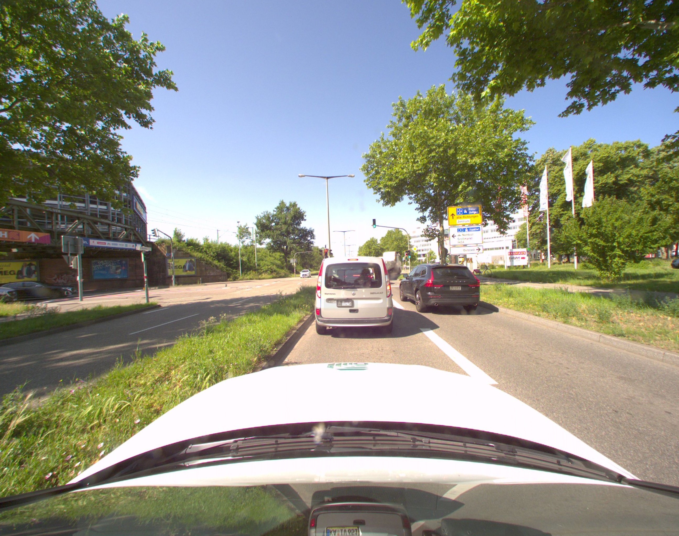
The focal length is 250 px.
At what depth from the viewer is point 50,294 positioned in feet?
72.0

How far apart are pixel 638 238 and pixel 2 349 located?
26260 mm

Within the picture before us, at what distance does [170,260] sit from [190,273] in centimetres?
322

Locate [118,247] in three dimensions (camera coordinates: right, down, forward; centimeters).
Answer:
(-2882, -242, 3246)

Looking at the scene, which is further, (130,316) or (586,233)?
(586,233)

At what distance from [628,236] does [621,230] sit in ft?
1.56

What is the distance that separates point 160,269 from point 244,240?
2007 cm

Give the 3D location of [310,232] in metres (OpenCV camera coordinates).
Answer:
(-9.91, -9.99, 75.10)

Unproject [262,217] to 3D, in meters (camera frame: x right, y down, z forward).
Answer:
(-24.10, -14.29, 75.14)

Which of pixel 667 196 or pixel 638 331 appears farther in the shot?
pixel 667 196

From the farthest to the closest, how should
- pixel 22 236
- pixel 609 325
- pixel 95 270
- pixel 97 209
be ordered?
pixel 97 209, pixel 95 270, pixel 22 236, pixel 609 325

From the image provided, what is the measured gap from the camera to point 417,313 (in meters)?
8.08

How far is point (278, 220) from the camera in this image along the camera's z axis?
72.0 meters

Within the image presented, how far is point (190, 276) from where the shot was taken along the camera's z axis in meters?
39.8

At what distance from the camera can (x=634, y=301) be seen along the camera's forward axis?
24.5 feet

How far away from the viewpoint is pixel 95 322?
370 inches

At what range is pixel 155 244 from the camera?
125 feet

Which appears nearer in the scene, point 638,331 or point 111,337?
point 638,331

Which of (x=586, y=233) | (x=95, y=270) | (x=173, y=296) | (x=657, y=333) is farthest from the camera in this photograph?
(x=95, y=270)

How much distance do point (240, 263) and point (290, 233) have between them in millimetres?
26332

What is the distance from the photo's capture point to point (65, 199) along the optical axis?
11805 millimetres

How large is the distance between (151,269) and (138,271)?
5.00ft

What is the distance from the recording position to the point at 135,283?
119ft
